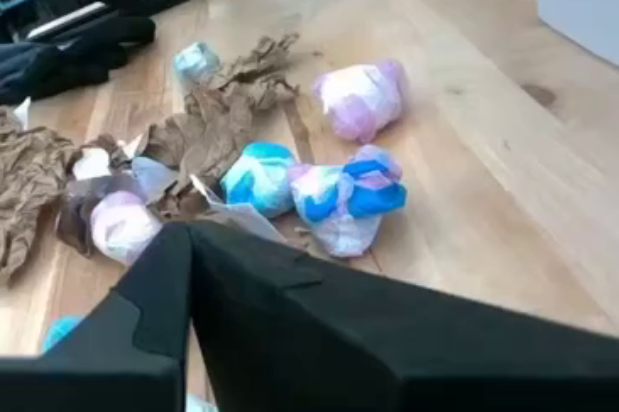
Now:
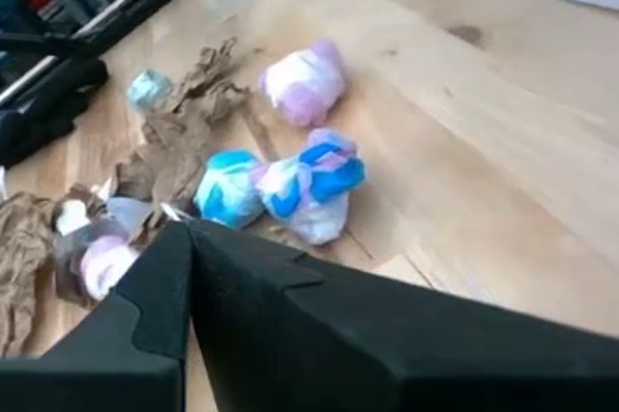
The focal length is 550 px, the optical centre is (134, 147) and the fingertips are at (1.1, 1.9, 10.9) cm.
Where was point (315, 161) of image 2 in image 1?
[359, 176]
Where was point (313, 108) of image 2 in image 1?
[364, 125]
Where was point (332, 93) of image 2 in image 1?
[386, 115]
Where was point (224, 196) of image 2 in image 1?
[255, 185]
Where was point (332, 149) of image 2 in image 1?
[379, 168]
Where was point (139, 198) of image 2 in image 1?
[165, 164]
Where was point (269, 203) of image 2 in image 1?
[301, 204]
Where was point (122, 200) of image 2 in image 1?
[148, 161]
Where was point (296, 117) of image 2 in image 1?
[344, 128]
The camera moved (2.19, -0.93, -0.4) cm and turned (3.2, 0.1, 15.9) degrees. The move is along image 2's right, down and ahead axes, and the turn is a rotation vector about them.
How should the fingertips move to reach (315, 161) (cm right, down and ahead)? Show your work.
Same point in image 1: (359, 176)
Lens distortion: small
Corrected for the turn = (359, 176) rotated by (-3.2, -0.1, -15.9) degrees = (362, 144)
Parallax in x = 362 - 315 = 47 px
Pixels from centre = 362 - 134 = 228 px
Depth = (focal length * move right - pixels from centre * move ahead) / parallax = (550 * 2.19 - 228 * (-0.4)) / 47 = (1204.5 - (-91.2)) / 47 = 1295.7 / 47 = 27.6 cm
Right of the camera = (x - centre x) * depth / focal length = (315 - 134) * 27.6 / 550 = 9.1 cm
Down from the camera = (y - centre y) * depth / focal length = (161 - 147) * 27.6 / 550 = 0.7 cm
From the fingertips = (right, down, depth) - fingertips = (9.1, 0.7, 27.6) - (1.1, 1.9, 10.9) = (8.0, -1.2, 16.7) cm
Would the fingertips close on that exact spot? no
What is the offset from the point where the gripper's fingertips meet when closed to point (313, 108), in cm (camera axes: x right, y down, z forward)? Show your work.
Same point in image 1: (364, 125)
Lens distortion: small
Corrected for the turn = (364, 125) rotated by (-3.2, -0.1, -15.9) degrees = (351, 94)
Parallax in x = 351 - 313 = 38 px
Pixels from centre = 351 - 134 = 217 px
Depth = (focal length * move right - pixels from centre * move ahead) / parallax = (550 * 2.19 - 217 * (-0.4)) / 38 = (1204.5 - (-86.8)) / 38 = 1291.3 / 38 = 34.0 cm
Right of the camera = (x - centre x) * depth / focal length = (313 - 134) * 34.0 / 550 = 11.1 cm
Down from the camera = (y - centre y) * depth / focal length = (108 - 147) * 34.0 / 550 = -2.4 cm
From the fingertips = (right, down, depth) - fingertips = (11.1, -2.4, 34.0) - (1.1, 1.9, 10.9) = (10.0, -4.3, 23.1) cm
Would the fingertips close on that exact spot? no
